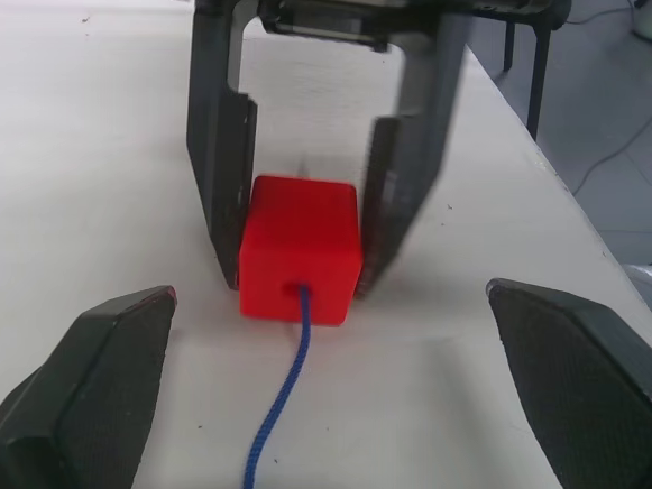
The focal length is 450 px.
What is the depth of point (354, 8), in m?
0.102
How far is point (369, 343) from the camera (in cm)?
11.5
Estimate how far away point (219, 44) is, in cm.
9.8
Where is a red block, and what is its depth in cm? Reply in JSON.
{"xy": [301, 236], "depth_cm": 10.5}
